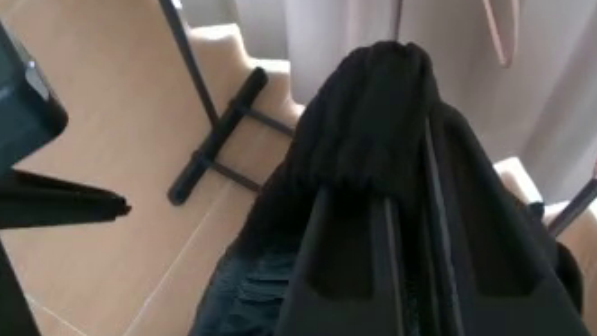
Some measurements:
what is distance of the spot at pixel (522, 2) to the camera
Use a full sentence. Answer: Relative to the camera, the spot at pixel (522, 2) sits at a depth of 0.878 meters.
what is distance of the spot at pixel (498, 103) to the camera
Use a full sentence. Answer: Relative to the camera, the spot at pixel (498, 103) sits at a depth of 1.176 meters.
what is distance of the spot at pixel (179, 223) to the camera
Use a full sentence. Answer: Relative to the camera, the spot at pixel (179, 223) sits at a depth of 1.421 meters.
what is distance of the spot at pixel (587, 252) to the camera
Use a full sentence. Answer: Relative to the camera, the spot at pixel (587, 252) sits at a depth of 1.294 meters.
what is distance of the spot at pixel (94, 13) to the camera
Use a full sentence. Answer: Relative to the camera, the spot at pixel (94, 13) sits at a depth of 1.707 meters.
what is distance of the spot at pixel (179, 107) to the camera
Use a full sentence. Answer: Relative to the camera, the spot at pixel (179, 107) sits at a depth of 1.553 meters.
